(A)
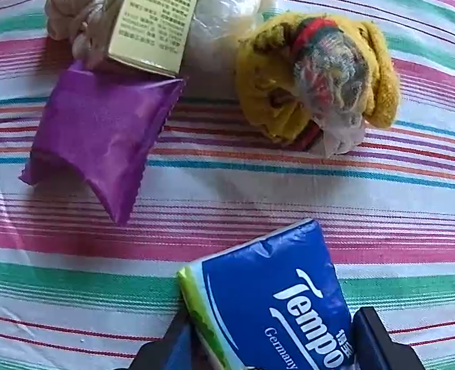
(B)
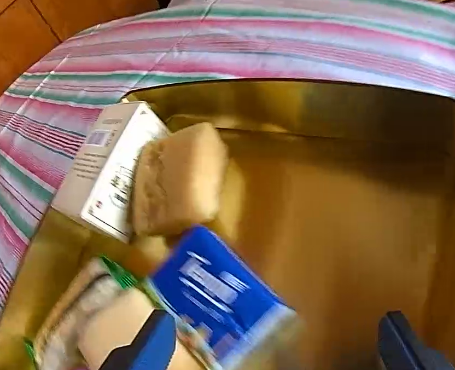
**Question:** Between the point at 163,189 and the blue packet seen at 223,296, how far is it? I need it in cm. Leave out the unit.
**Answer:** 9.0

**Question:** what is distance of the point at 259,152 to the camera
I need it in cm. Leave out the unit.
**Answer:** 26.2

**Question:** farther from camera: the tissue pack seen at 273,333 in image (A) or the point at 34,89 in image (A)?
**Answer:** point at 34,89 in image (A)

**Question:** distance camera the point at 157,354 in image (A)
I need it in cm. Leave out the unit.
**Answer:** 8.5

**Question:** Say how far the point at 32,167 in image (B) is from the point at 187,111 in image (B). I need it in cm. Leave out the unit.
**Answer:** 26.9

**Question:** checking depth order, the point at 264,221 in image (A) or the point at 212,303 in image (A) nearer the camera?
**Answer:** point at 212,303 in image (A)

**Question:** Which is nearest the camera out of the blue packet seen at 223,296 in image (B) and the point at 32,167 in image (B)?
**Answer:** blue packet seen at 223,296 in image (B)

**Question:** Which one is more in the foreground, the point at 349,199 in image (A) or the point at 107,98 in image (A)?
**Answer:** point at 107,98 in image (A)

